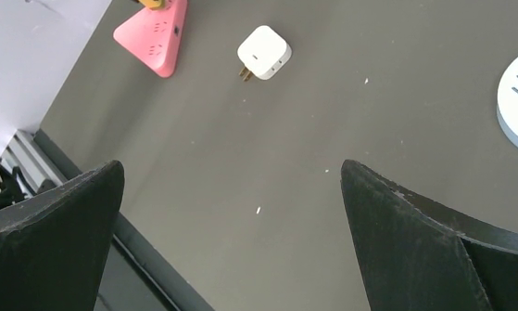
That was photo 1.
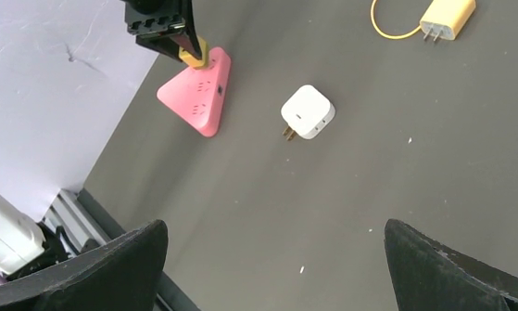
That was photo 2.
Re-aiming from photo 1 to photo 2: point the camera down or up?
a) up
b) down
a
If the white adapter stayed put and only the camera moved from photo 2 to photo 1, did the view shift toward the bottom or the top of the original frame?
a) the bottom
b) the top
a
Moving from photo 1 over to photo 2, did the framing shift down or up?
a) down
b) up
b
